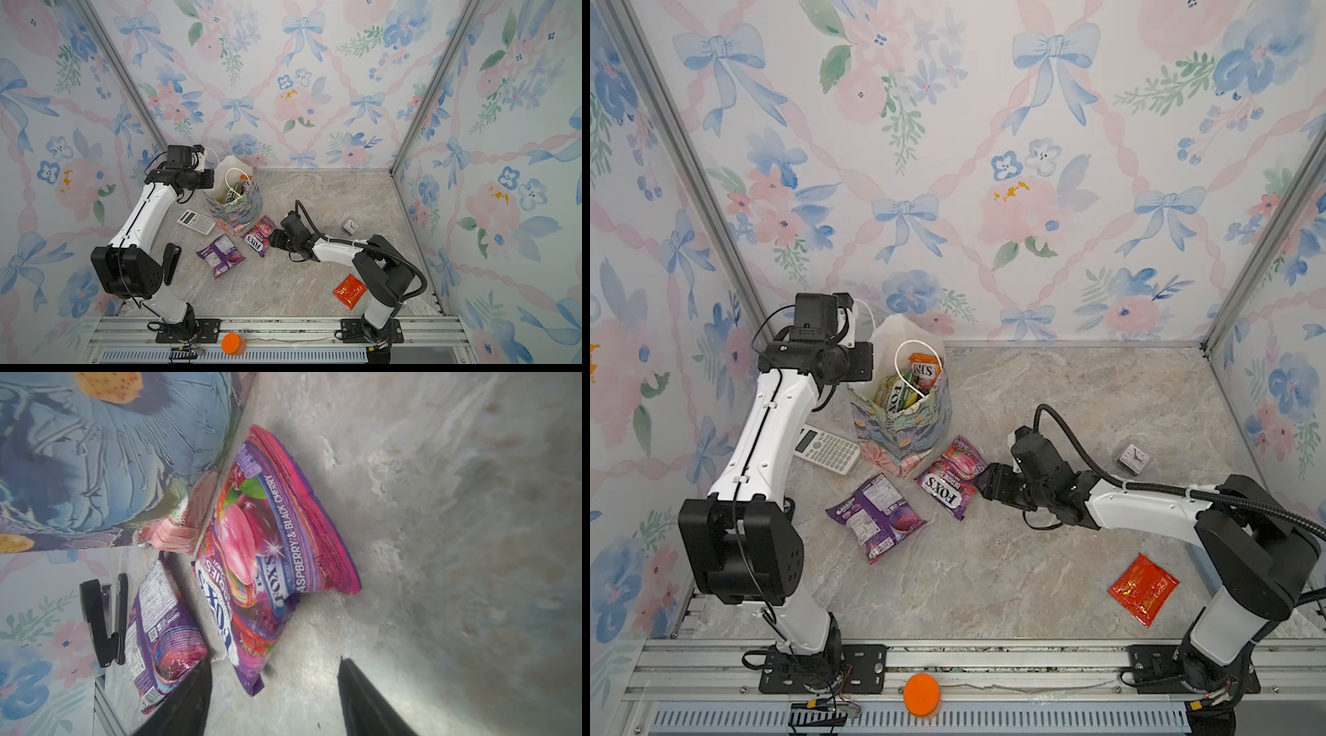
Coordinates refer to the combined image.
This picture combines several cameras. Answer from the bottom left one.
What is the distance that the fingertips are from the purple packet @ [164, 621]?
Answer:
Around 7.3 inches.
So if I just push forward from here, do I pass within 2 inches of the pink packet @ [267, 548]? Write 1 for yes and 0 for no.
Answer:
1
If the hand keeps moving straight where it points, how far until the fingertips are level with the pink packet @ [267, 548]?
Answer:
Around 1.7 inches.
